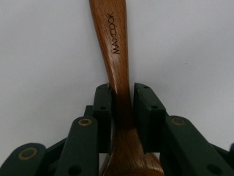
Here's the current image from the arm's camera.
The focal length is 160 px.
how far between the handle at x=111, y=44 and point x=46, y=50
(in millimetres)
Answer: That's roughly 49 millimetres.
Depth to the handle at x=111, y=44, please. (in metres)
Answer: 0.087 metres or so.
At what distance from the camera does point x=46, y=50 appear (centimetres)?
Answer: Around 10.5 centimetres.
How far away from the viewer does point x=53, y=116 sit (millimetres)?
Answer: 106 millimetres.
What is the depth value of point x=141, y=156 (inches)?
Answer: Point x=141, y=156 sits about 3.4 inches away.
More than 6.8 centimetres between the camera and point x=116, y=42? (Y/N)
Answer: Y
